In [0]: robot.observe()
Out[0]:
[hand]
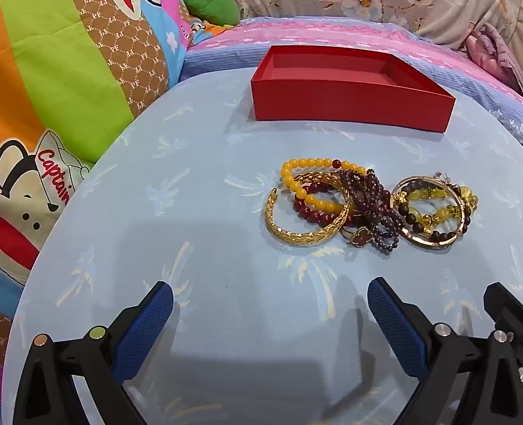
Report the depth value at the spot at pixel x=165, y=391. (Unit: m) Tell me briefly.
Close to 0.09m.
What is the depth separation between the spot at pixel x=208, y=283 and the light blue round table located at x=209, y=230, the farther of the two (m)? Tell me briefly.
Around 0.03m deeper.
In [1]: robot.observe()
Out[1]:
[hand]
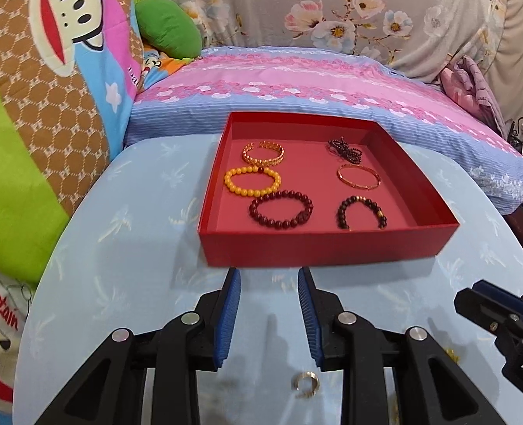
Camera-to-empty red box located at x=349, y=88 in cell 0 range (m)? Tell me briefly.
Maybe 0.21m.
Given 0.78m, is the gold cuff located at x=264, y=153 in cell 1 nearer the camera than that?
Yes.
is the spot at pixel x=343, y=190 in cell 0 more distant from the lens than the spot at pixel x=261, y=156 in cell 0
No.
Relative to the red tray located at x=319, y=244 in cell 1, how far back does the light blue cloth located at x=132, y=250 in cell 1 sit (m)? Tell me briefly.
Looks like 0.03m.
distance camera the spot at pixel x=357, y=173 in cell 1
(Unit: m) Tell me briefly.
It's 0.31m away.
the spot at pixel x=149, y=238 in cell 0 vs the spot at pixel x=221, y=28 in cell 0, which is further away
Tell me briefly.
I'd go with the spot at pixel x=221, y=28 in cell 0.
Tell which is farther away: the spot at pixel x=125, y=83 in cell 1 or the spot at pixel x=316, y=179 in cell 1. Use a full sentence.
The more distant is the spot at pixel x=125, y=83 in cell 1.
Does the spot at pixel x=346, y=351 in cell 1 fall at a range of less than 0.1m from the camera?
Yes.
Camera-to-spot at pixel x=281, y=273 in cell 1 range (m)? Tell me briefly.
0.20m from the camera.
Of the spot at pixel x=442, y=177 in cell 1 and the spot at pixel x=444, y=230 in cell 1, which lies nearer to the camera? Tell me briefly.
Should be the spot at pixel x=444, y=230 in cell 1.
